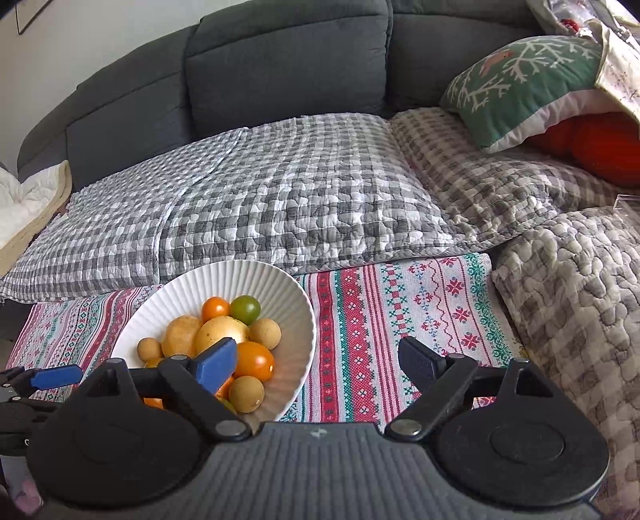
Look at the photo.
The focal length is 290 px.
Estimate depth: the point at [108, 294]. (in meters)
Around 0.368 meters.

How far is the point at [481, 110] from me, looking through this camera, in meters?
Around 0.318 meters.

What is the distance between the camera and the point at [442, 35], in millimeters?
Around 526 millimeters.

